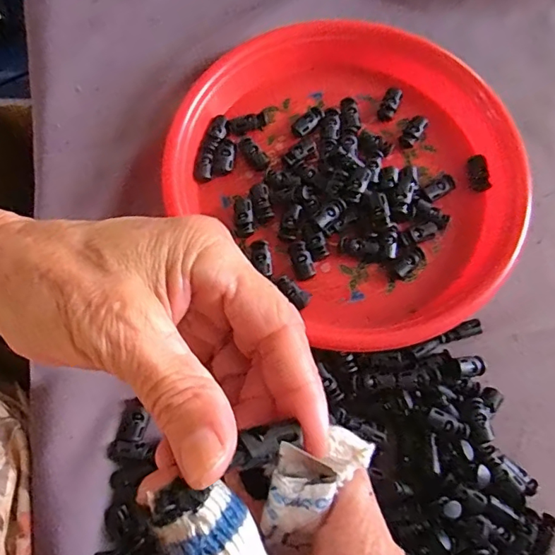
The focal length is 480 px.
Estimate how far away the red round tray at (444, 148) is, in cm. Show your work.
Edges: (162, 185), (531, 185)
True size ≈ 27.4 cm
Apparent size = 531 − 162 = 369 px
Distance from the camera = focal length × true size ÷ apparent size = 480 × 27.4 ÷ 369 = 35.6 cm
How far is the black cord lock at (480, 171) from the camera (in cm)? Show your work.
Edges: (474, 155), (482, 192)
True size ≈ 2.9 cm
Apparent size = √((482 − 474)² + (192 − 155)²) = 38 px
Distance from the camera = focal length × true size ÷ apparent size = 480 × 2.9 ÷ 38 = 36.6 cm
